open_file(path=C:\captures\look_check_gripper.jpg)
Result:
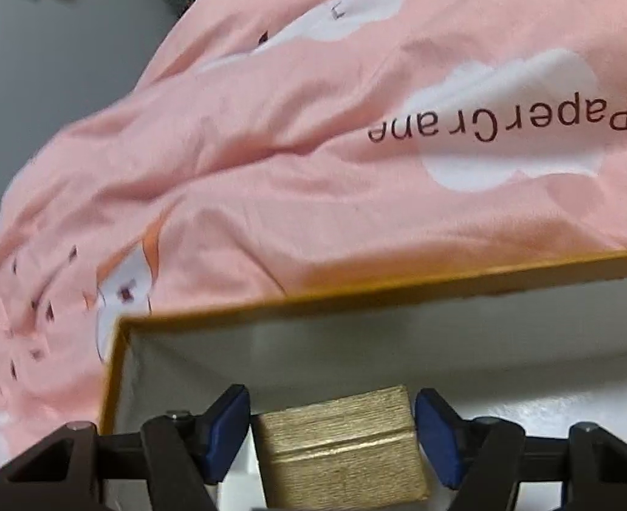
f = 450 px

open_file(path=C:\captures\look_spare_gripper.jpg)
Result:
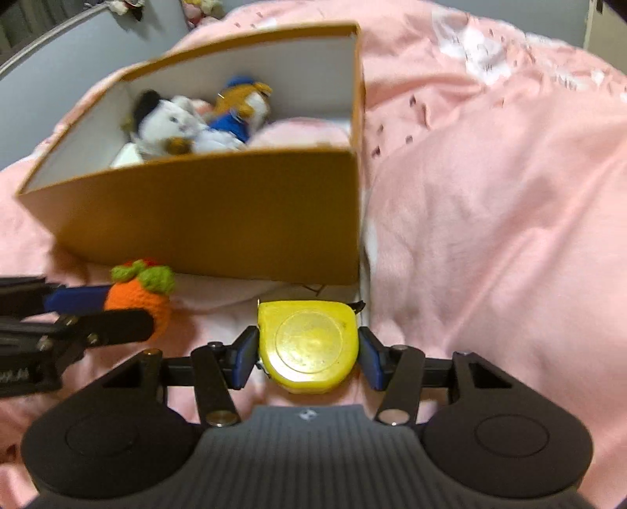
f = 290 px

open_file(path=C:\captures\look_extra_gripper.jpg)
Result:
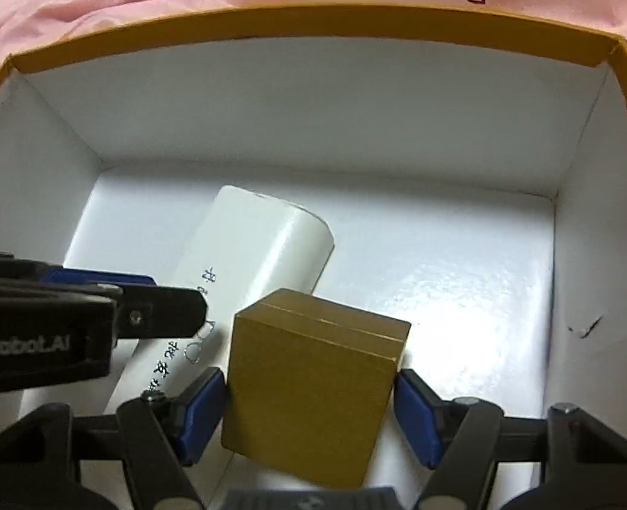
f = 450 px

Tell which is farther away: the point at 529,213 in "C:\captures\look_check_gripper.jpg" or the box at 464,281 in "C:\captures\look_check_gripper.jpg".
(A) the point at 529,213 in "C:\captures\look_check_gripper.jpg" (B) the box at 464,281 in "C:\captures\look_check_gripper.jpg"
A
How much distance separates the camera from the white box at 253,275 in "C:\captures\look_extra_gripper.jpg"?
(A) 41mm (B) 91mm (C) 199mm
C
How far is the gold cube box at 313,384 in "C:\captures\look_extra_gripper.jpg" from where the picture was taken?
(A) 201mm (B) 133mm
B
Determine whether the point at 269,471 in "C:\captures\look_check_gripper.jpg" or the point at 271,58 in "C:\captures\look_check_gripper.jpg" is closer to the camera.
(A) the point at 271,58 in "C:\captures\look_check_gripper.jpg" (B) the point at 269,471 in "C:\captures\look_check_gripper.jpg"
B
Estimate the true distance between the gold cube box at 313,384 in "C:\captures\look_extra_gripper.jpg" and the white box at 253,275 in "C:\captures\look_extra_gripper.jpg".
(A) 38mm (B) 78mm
B
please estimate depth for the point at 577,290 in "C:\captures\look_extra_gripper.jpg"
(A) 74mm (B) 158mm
B
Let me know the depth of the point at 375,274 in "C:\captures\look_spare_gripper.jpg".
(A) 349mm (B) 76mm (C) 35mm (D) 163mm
D
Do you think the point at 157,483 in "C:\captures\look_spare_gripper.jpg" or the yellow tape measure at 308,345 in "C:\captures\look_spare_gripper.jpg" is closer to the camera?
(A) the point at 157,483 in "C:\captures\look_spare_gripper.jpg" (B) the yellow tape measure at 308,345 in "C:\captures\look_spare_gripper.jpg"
A
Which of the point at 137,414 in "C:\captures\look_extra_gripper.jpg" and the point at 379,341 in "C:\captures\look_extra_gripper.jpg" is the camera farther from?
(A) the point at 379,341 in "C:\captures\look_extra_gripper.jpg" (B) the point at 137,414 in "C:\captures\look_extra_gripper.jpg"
A
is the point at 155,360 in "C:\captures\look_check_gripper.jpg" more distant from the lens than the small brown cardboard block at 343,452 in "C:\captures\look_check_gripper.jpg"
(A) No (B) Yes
B
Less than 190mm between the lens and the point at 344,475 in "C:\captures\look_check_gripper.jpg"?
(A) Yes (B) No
A
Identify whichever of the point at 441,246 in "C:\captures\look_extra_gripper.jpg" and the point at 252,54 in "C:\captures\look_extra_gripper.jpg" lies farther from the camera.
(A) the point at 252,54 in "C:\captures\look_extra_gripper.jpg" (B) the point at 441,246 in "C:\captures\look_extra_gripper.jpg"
B
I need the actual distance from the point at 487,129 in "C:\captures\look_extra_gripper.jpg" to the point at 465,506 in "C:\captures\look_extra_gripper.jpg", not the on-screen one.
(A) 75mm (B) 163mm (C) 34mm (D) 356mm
B
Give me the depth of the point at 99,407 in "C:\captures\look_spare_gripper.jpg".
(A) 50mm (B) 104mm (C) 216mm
A
